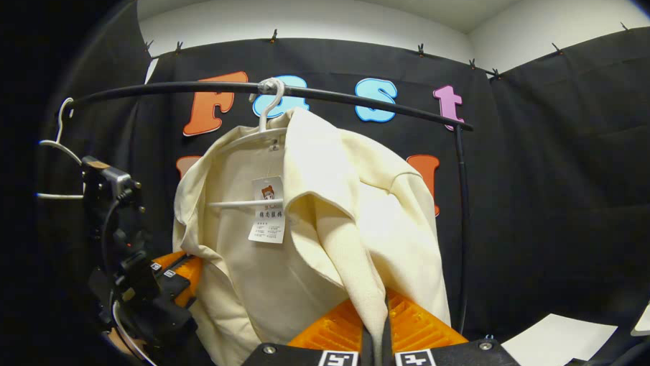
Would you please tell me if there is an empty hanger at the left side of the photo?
Yes, there is.
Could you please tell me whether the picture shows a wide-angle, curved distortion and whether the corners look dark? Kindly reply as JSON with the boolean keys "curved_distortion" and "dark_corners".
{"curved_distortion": true, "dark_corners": true}
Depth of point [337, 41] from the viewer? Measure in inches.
38.3 inches
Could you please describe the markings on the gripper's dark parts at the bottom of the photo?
They carry square black-and-white patterned markers.
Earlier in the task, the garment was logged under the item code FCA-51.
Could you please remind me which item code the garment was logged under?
The garment was logged under item code FCA-51.
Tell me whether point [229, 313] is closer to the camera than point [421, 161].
Yes
